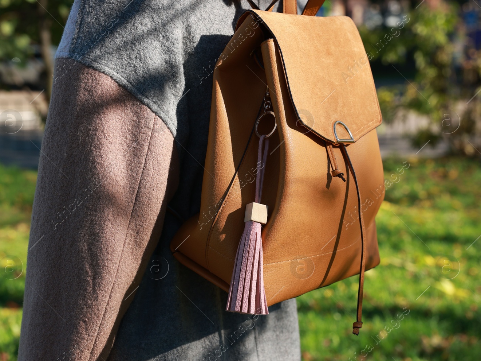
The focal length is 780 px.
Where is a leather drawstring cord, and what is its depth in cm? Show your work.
Position in the image: (362, 227)
Edge pixels: (342, 144), (358, 333)
Apparent size = √((358 - 342)² + (333 - 144)²) = 190 px
Real size ≈ 20.1 cm
Distance from the camera = focal length · real size / apparent size = 780 · 20.1 / 190 = 82.5 cm
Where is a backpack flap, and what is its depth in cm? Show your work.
Position in the image: (325, 72)
Edge pixels: (290, 15), (362, 135)
Apparent size = √((362 - 290)² + (135 - 15)²) = 140 px
Real size ≈ 14.2 cm
Distance from the camera = focal length · real size / apparent size = 780 · 14.2 / 140 = 79.1 cm
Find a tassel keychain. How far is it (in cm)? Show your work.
Position in the image: (251, 243)
Edge pixels: (244, 311), (267, 93)
Apparent size = √((267 - 244)² + (311 - 93)²) = 219 px
Real size ≈ 21.1 cm
Distance from the camera = focal length · real size / apparent size = 780 · 21.1 / 219 = 75.2 cm
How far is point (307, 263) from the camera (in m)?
0.783
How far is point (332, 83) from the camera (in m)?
0.800
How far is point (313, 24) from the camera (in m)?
0.803
